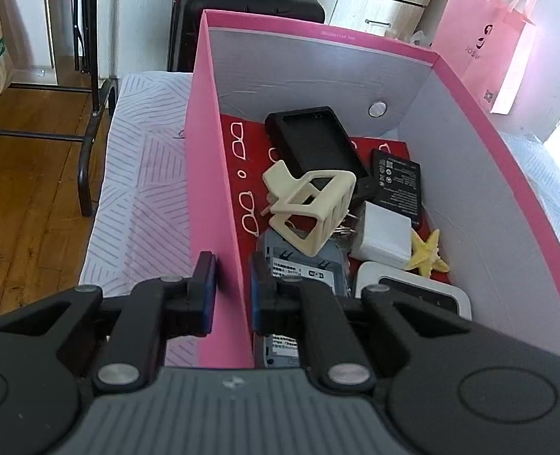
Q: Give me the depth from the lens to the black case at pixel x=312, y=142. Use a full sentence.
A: The black case at pixel x=312, y=142 sits 305 mm from the camera.
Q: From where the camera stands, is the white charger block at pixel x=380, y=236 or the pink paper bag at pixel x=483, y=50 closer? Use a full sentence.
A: In the depth comparison of the white charger block at pixel x=380, y=236 and the pink paper bag at pixel x=483, y=50, the closer one is the white charger block.
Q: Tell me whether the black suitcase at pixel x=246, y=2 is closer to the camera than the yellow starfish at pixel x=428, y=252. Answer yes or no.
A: no
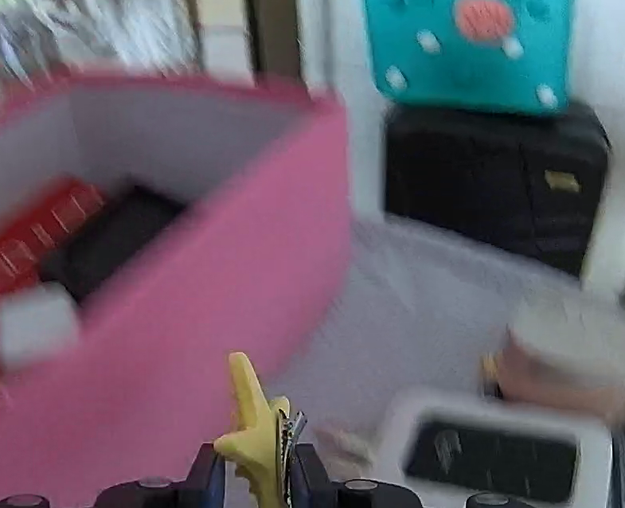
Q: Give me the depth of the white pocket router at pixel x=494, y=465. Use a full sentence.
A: The white pocket router at pixel x=494, y=465 sits 209 mm from the camera.
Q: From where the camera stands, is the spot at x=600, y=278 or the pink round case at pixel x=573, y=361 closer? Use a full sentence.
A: In the depth comparison of the spot at x=600, y=278 and the pink round case at pixel x=573, y=361, the closer one is the pink round case at pixel x=573, y=361.
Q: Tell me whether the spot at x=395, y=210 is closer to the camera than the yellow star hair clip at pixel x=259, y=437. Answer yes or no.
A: no
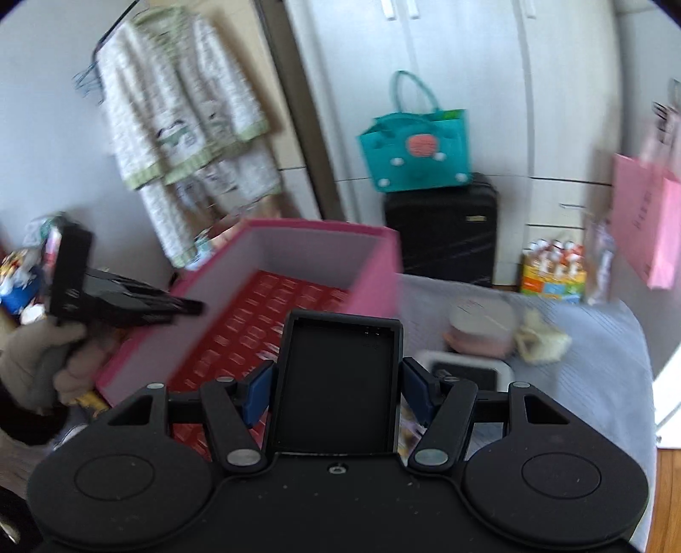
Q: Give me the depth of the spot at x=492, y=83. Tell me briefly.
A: The spot at x=492, y=83 sits 720 mm from the camera.
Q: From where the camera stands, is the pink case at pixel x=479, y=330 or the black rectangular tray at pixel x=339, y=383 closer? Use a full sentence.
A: In the depth comparison of the pink case at pixel x=479, y=330 and the black rectangular tray at pixel x=339, y=383, the closer one is the black rectangular tray.
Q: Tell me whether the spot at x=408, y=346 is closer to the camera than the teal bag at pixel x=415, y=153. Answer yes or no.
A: yes
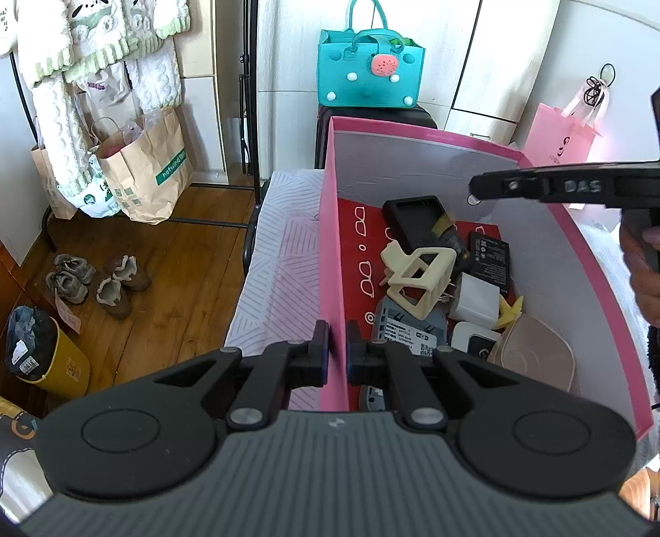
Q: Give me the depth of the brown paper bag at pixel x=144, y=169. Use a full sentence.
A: The brown paper bag at pixel x=144, y=169 sits 807 mm from the camera.
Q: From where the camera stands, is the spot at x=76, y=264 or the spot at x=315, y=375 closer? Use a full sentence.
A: In the depth comparison of the spot at x=76, y=264 and the spot at x=315, y=375, the closer one is the spot at x=315, y=375.
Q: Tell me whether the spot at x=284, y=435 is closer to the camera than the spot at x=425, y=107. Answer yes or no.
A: yes
